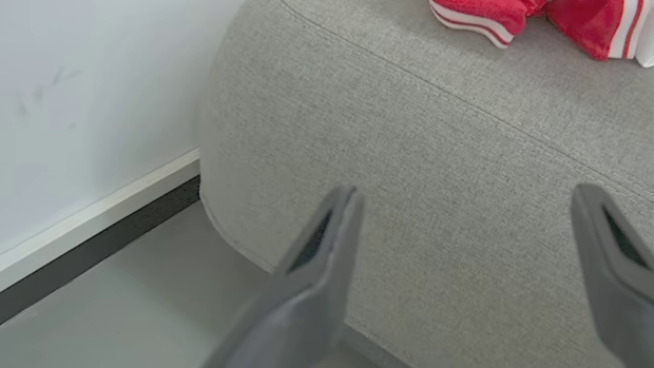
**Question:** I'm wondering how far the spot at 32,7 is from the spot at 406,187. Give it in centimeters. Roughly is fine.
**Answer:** about 29 cm

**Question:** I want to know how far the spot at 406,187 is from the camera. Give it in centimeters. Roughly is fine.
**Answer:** about 33 cm

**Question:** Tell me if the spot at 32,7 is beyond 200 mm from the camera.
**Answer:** yep

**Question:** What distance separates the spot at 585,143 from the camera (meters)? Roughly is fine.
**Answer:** about 0.28 m

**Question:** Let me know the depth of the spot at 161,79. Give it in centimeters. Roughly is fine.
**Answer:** about 54 cm

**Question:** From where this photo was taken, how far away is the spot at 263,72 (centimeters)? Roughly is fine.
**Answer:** about 38 cm

